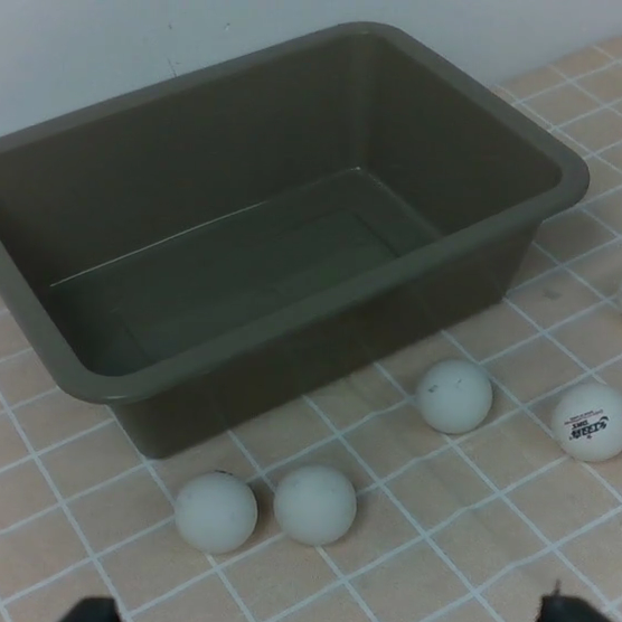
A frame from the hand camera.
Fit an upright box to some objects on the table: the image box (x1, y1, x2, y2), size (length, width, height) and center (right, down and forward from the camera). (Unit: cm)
- white ball: [175, 471, 258, 554]; [3.7, 2.7, 3.7]; [-4.5, 10.2, 47.6] cm
- white ball: [274, 465, 357, 546]; [3.7, 2.8, 3.7]; [0.3, 9.8, 47.8] cm
- white ball: [416, 359, 493, 434]; [3.7, 2.9, 3.7]; [7.4, 4.9, 52.8] cm

